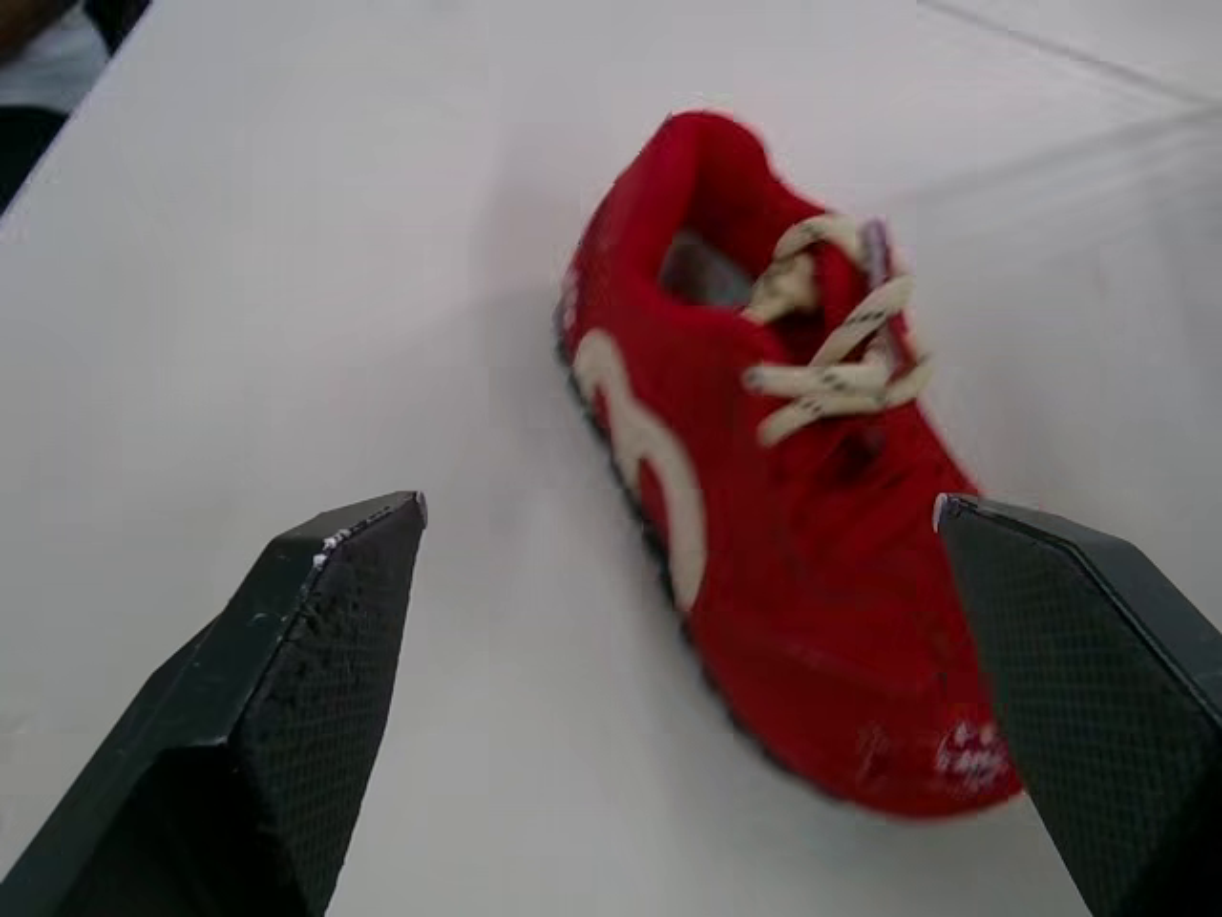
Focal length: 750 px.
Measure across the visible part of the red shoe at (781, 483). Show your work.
Actual size ≈ 6.4 cm
Opposite edges: (658, 540), (924, 419)
Size in the image = √((924 − 658)² + (540 − 419)²) = 292 px
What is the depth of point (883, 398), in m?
0.143
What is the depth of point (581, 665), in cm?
17.0
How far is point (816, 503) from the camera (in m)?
0.150
